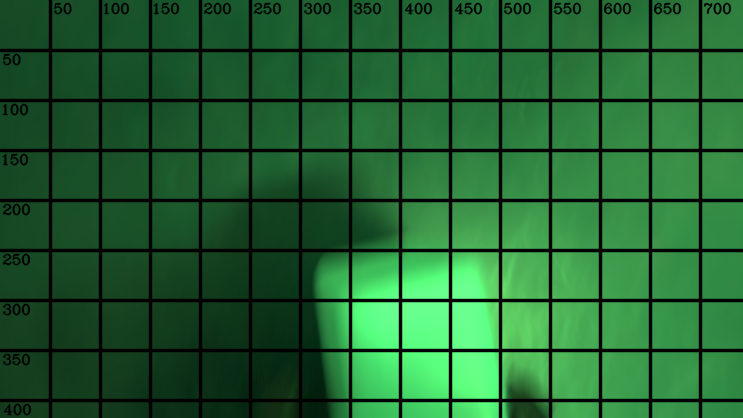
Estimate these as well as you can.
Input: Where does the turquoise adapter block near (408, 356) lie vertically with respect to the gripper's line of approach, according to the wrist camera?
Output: up by 0.027 m
